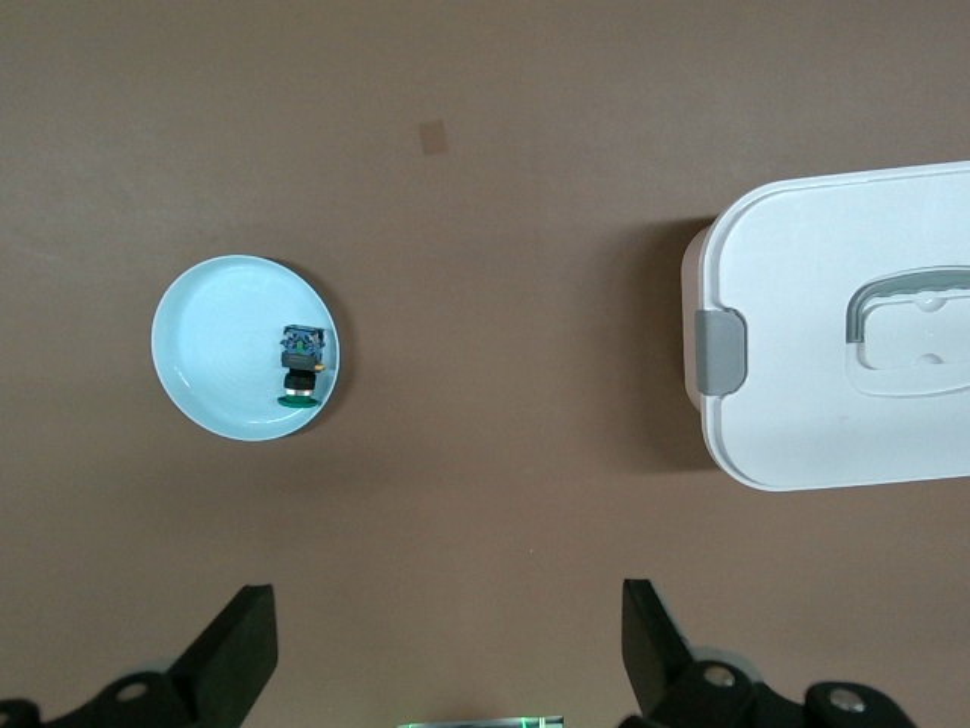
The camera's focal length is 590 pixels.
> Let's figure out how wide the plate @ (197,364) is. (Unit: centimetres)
18.8 cm
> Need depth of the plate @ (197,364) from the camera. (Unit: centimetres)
59.2 cm
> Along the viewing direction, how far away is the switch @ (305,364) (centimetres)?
56.4 cm
